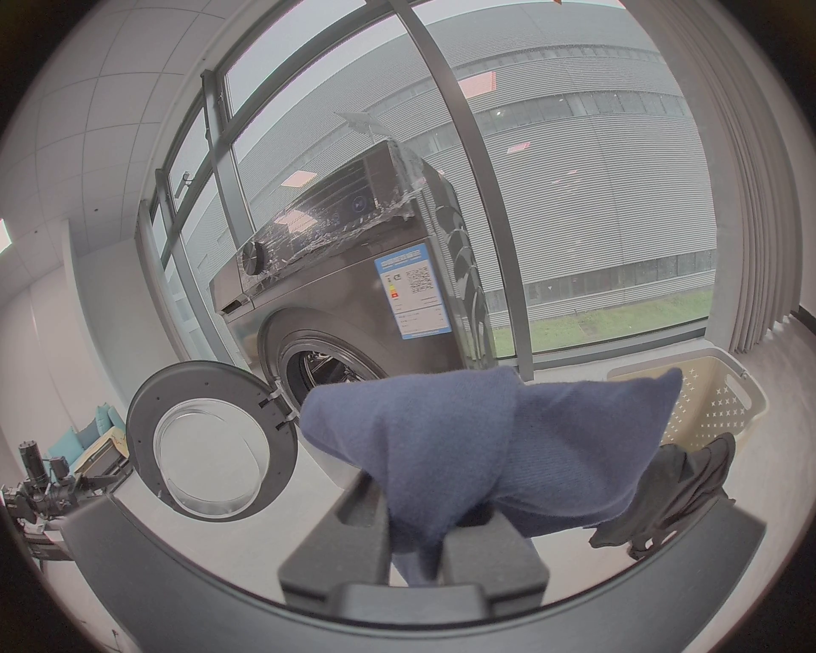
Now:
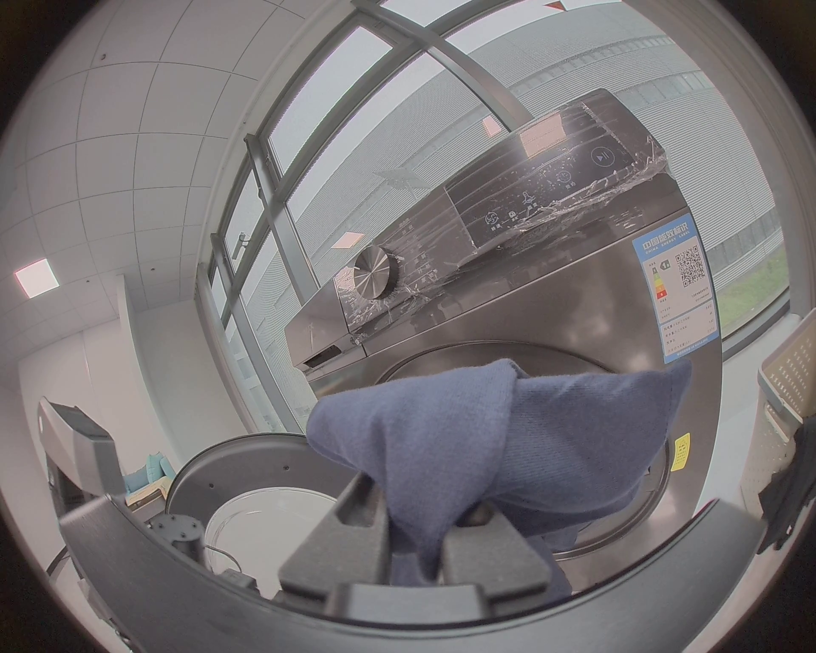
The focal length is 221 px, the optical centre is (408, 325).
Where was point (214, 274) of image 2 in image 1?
[156, 212]
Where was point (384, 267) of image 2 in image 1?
[254, 256]
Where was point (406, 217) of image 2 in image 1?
[269, 225]
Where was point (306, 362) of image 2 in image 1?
[223, 310]
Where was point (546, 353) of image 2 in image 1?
[335, 319]
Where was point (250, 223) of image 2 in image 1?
[195, 163]
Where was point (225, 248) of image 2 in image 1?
[168, 185]
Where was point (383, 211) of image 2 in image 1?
[319, 167]
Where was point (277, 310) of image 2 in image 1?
[216, 252]
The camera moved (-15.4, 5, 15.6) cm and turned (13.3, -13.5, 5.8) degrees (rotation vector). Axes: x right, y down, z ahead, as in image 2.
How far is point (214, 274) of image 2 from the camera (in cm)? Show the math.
Same point in image 1: (156, 212)
Lens distortion: too large to triangulate
Estimated depth ~ 254.6 cm
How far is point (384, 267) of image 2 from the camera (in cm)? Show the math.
Same point in image 1: (254, 256)
Lens distortion: too large to triangulate
Estimated depth ~ 22.7 cm
